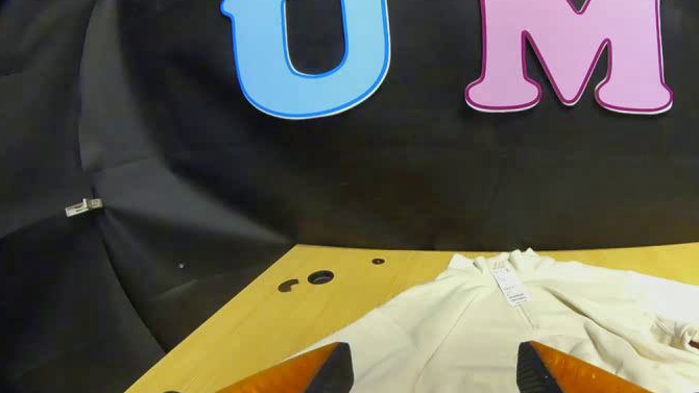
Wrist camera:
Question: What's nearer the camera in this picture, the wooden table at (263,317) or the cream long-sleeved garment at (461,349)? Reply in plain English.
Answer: The cream long-sleeved garment.

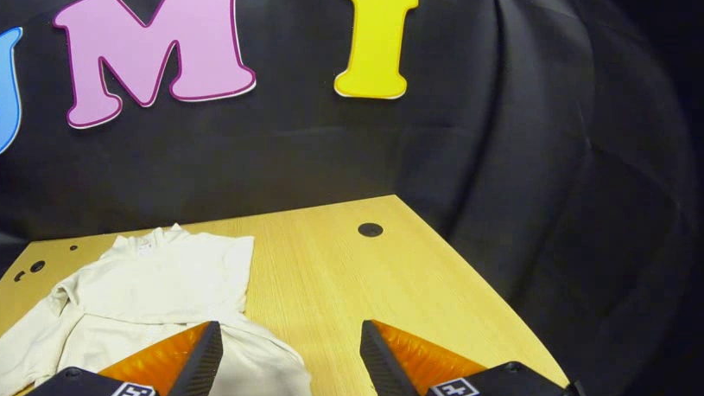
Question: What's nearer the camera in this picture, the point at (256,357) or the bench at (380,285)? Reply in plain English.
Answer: The point at (256,357).

